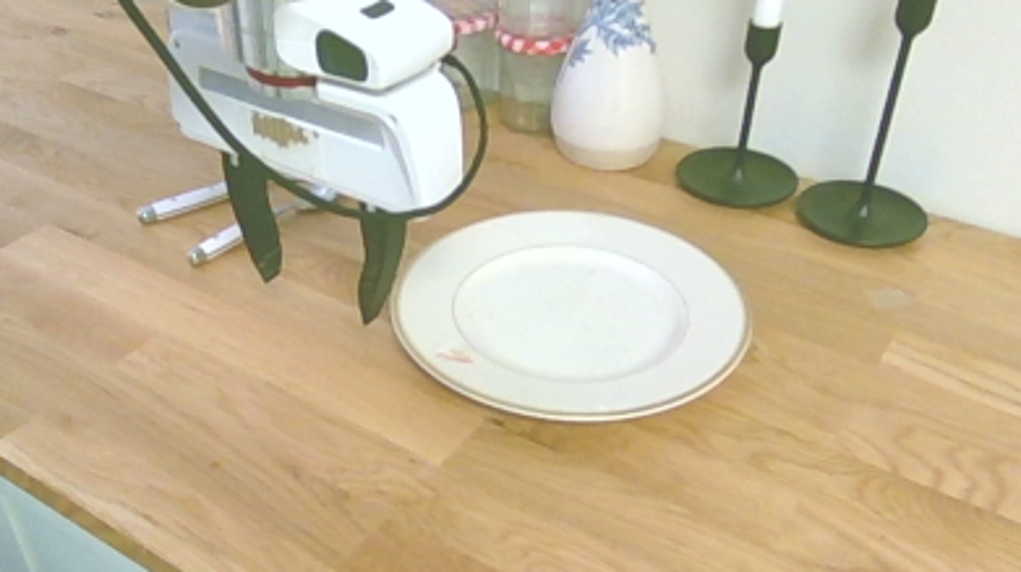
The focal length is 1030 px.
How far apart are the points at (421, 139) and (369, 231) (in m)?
0.09
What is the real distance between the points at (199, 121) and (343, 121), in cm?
11.7
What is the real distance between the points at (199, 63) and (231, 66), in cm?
3.0
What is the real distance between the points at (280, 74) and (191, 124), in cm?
10.7
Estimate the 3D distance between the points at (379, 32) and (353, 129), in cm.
6.1
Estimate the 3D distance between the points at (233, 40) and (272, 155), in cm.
8.3
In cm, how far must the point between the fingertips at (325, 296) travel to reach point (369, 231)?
8.9
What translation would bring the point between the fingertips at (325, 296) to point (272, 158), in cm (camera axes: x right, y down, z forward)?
-2.2, -7.7, -6.9
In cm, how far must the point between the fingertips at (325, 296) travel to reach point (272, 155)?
10.8
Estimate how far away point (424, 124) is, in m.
0.53
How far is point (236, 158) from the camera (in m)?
0.64
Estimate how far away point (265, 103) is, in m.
0.59
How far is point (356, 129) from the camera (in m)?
0.56
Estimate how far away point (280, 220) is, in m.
0.67
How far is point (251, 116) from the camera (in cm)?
59.9
